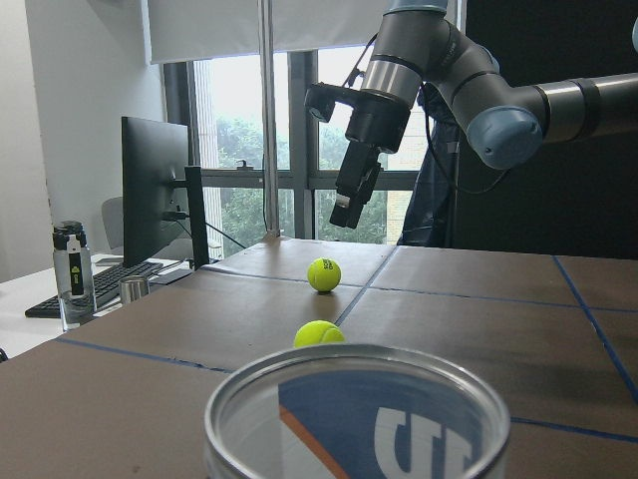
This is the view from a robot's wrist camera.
(1) Say how far point (22, 443) is from point (55, 126). In meters, please.
Solution: about 2.049m
(2) Depth-wise, which is further back, point (48, 140) or point (554, 311)?
Solution: point (48, 140)
(3) how far point (363, 293) from point (48, 140)
In meters, please.
Solution: about 1.869m
(4) I want to know how far point (55, 126) is from the camera. In meters, please.
Solution: about 2.140m
(5) How far does point (629, 381) lie from the point of view of this shot? In meters, please.
Solution: about 0.571m
(6) Point (247, 275) vs point (22, 443): how much deeper into the scene is the first? In meters, please.
Solution: about 0.585m
(7) Straight-line distance, point (554, 311) to point (247, 275)? In meters, please.
Solution: about 0.624m
